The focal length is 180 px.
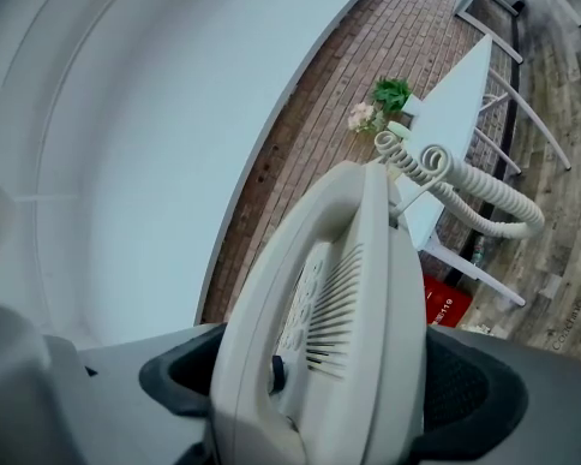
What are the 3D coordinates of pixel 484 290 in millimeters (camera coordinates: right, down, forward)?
(1038, 313, 626)

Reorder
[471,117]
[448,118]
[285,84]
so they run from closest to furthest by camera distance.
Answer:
[471,117]
[448,118]
[285,84]

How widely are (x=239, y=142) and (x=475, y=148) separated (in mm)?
1400

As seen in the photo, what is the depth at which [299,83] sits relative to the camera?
0.911m

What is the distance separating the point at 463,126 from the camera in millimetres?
305

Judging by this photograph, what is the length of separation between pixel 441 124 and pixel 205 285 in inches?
53.96

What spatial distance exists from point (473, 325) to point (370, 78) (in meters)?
1.511

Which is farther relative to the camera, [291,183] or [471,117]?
[291,183]

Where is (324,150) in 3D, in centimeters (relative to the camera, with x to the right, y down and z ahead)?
(17.7, -44.9, 93.7)

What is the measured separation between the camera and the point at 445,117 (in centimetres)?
41.8

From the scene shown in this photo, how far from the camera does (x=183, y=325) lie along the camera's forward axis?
3.647ft

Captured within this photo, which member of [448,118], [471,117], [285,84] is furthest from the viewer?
[285,84]

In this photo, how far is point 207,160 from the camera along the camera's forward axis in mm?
919

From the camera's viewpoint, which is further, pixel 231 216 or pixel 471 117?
pixel 231 216

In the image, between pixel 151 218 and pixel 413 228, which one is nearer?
pixel 413 228

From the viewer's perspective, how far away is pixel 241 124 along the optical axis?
863 millimetres

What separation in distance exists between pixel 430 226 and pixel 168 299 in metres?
1.446

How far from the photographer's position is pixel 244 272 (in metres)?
1.123

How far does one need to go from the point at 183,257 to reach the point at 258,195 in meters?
0.580

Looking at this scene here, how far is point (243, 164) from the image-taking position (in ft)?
2.916

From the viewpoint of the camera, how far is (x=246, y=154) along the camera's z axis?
879 millimetres

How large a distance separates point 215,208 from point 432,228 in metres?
0.947

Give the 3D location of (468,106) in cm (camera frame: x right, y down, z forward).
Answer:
(47.2, -36.2, 29.8)
